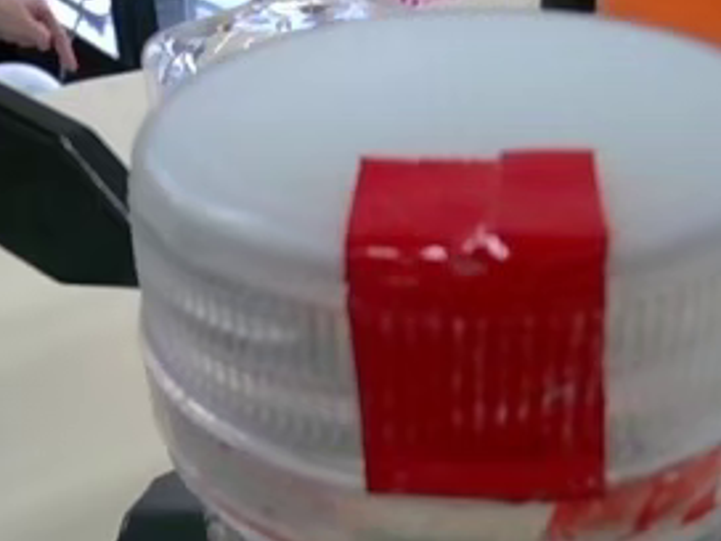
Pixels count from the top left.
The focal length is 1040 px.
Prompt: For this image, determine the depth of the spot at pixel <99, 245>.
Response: about 6.4 inches

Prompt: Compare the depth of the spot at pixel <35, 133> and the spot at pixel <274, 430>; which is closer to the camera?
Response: the spot at pixel <274, 430>

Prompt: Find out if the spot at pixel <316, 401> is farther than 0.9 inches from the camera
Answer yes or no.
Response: yes

